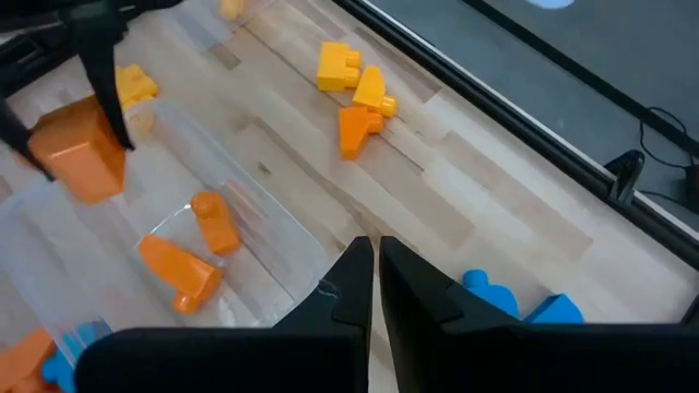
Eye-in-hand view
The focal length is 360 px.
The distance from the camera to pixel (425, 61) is 52 centimetres.
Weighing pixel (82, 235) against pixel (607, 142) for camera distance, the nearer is pixel (82, 235).
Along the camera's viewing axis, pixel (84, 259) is 43 centimetres out.
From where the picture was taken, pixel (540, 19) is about 167 centimetres away.
